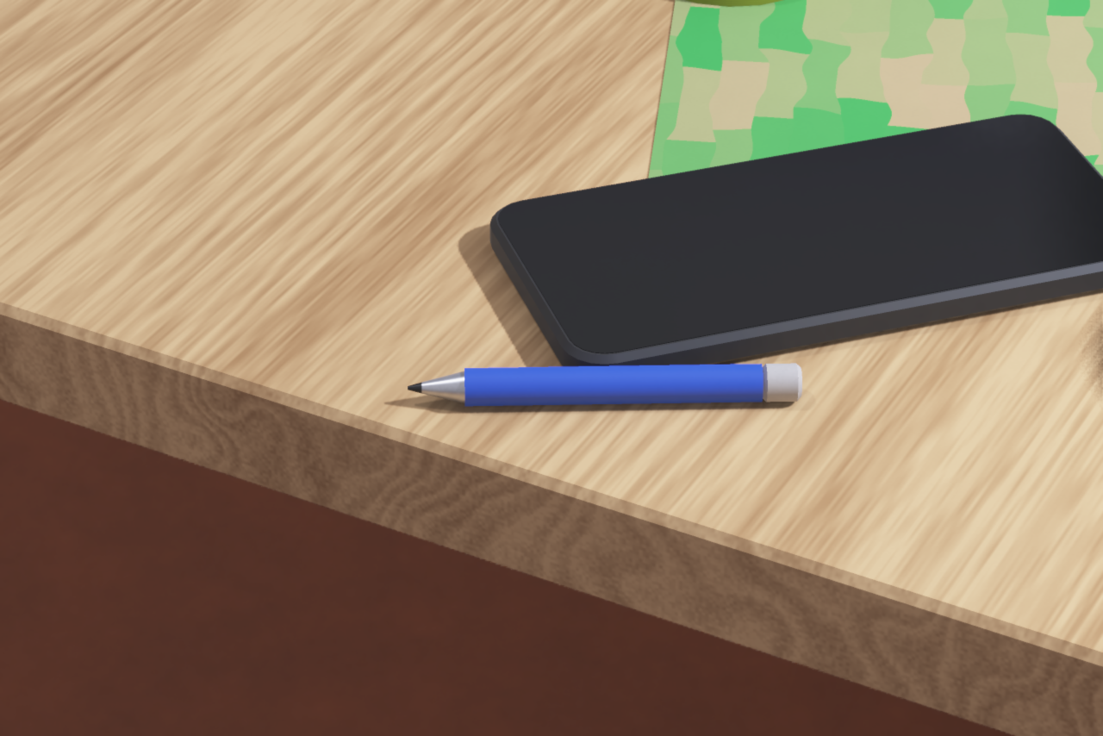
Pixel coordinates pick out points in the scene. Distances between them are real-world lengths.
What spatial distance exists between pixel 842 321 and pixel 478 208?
0.10 metres

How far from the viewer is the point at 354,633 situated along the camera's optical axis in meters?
1.91

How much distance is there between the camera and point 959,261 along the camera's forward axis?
0.80m

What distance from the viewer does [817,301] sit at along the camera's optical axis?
790 millimetres

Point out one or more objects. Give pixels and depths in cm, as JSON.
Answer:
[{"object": "phone", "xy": [807, 245], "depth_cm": 81.0}]

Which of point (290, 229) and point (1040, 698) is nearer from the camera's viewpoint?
point (1040, 698)

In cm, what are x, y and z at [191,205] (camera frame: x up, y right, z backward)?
(4.0, -9.0, -84.1)

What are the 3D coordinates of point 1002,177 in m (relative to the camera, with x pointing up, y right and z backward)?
(0.047, 0.112, -0.836)

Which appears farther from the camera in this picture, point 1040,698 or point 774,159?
point 774,159

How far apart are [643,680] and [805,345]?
110.8 centimetres

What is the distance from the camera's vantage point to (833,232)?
815 mm

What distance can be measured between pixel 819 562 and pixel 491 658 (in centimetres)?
118.3

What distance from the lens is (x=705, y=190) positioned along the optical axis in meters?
0.83

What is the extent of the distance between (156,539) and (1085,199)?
4.008ft

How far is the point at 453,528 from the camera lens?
30.22 inches

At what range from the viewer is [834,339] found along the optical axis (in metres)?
0.79

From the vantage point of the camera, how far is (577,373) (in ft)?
2.51

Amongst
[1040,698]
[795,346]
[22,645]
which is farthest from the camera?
[22,645]
